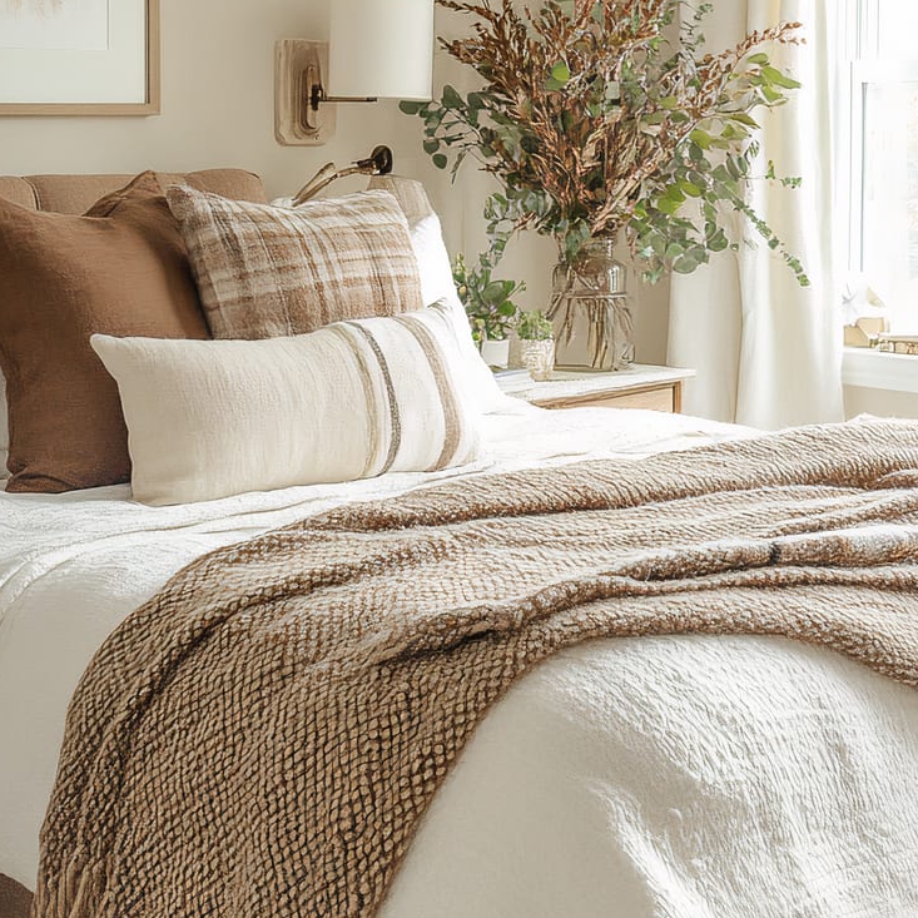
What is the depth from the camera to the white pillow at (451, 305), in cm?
331.8
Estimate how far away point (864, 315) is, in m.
4.414
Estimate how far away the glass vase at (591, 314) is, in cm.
417.6
